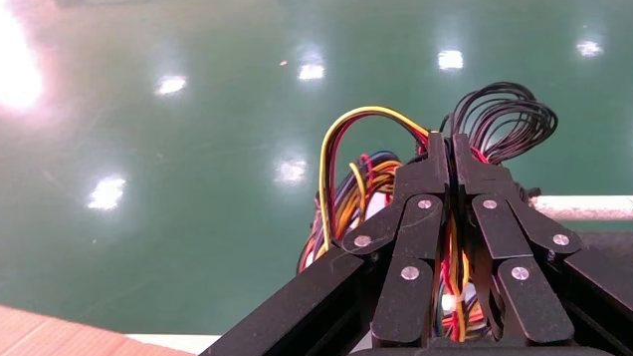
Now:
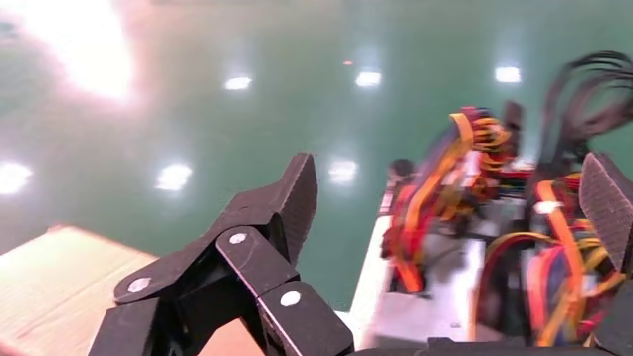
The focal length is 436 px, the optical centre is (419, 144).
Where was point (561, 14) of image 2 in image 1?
[497, 0]
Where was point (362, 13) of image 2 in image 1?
[296, 8]
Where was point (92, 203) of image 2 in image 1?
[9, 238]
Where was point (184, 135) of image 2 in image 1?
[112, 152]
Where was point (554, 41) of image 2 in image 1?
[492, 28]
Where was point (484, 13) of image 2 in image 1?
[421, 2]
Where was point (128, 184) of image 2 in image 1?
[52, 212]
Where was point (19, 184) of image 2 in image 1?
out of view
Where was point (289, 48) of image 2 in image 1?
[220, 50]
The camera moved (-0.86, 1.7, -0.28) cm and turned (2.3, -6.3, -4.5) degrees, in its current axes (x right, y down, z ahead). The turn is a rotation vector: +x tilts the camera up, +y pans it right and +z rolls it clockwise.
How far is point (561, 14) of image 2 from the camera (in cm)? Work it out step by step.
In image 1: (497, 0)
Lens distortion: small
With the camera's turn undone = (497, 0) rotated by (-2.3, 6.3, 4.5) degrees = (557, 24)
Parallax in y = 24 - 14 = 10 px
Pixels from centre = 24 - 144 = -120 px
Depth = (focal length · move down - pixels from centre · move ahead) / parallax = (436 · 1.7 - (-120) · (-0.28)) / 10 = (741.2 - 33.6) / 10 = 707.6 / 10 = 70.8 cm
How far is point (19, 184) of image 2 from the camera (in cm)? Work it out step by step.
In image 1: out of view, so can't triangulate
Estimated depth ≈ 54.2 cm
